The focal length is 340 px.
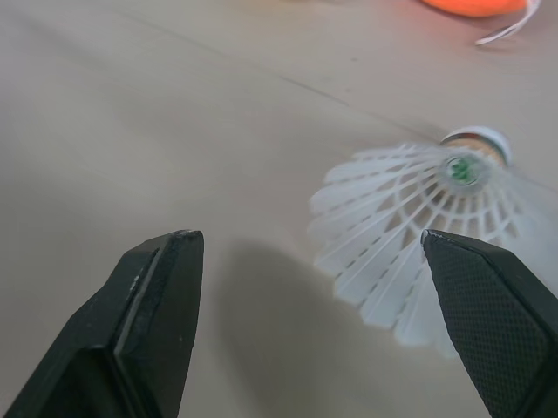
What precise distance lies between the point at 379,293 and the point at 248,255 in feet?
0.144

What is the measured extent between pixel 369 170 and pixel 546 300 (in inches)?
3.28

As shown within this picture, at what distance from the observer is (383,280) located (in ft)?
0.363

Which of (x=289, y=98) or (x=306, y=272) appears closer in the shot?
(x=306, y=272)

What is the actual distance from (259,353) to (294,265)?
30 mm

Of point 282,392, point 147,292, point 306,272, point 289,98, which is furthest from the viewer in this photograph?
point 289,98

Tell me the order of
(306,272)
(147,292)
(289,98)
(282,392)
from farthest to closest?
(289,98)
(306,272)
(282,392)
(147,292)

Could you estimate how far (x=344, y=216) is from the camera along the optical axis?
0.409 feet

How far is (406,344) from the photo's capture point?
9.7 centimetres

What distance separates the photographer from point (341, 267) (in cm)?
11.3

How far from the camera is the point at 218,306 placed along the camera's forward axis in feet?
0.337

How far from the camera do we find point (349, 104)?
16.0 cm

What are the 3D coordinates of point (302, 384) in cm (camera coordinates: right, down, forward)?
(0.6, 4.7, 9.1)

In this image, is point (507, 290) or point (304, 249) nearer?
point (507, 290)

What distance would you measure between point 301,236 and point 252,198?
23mm

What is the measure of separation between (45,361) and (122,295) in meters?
0.014

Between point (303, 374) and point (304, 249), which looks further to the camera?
point (304, 249)

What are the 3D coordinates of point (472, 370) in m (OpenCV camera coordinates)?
(0.043, 0.036, 0.076)

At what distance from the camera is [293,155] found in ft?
0.459

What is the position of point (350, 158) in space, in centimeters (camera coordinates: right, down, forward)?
(2.9, -2.2, 14.1)

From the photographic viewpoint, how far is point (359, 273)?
0.367 feet

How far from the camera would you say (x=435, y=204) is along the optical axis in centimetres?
12.8
